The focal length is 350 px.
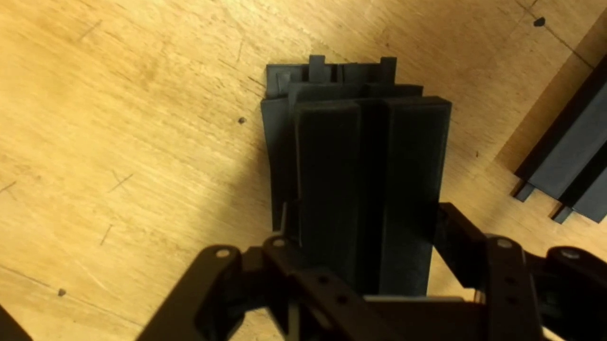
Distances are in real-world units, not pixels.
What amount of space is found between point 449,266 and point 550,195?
11.8cm

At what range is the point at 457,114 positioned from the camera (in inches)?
8.28

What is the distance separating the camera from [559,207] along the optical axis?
0.236m

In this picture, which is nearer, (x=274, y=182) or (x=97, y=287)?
(x=274, y=182)

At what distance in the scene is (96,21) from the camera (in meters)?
0.181

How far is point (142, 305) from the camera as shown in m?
0.238

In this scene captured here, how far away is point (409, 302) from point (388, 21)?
0.501 feet

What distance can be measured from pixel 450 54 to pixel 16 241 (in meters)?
0.286

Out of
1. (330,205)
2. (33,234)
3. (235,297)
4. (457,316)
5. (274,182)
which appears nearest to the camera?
(457,316)

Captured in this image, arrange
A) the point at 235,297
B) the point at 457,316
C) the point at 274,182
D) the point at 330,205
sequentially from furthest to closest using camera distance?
1. the point at 274,182
2. the point at 330,205
3. the point at 235,297
4. the point at 457,316

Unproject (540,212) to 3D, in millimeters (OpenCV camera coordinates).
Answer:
(160, 27, 235)

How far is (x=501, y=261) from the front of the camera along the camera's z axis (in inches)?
4.22

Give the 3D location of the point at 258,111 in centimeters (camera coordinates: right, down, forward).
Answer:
(-2.7, -3.5, 20.2)

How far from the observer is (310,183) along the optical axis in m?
0.152

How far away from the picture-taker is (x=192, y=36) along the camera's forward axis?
0.611ft

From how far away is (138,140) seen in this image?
20.2cm

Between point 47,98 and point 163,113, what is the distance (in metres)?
0.062

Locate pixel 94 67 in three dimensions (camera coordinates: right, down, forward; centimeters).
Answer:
(-11.3, -5.7, 18.8)

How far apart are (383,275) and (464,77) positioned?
4.87 inches

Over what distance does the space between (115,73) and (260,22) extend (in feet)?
0.274

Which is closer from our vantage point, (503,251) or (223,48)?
(503,251)

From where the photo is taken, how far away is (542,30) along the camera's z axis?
0.197 m
